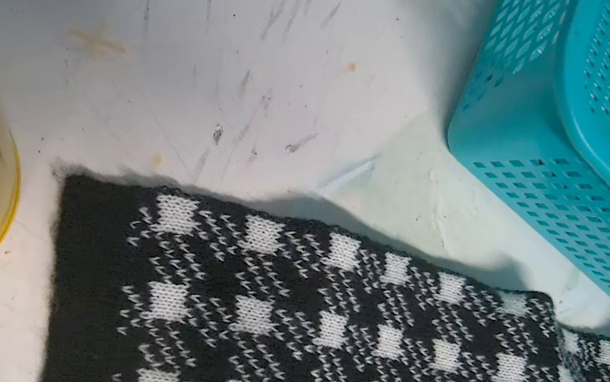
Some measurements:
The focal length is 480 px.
(1) Of point <62, 304> and point <470, 317>, which lies nearer to the camera? Tell me briefly.
Solution: Of point <62, 304> and point <470, 317>, the lower depth value goes to point <62, 304>.
(2) Point <130, 126> is it farther from camera than point <322, 182>?
Solution: No.
(3) Point <297, 16> farther than point <67, 192> by? Tell me briefly.
Solution: The difference in camera distance, point <297, 16> minus point <67, 192>, is 7.3 cm.
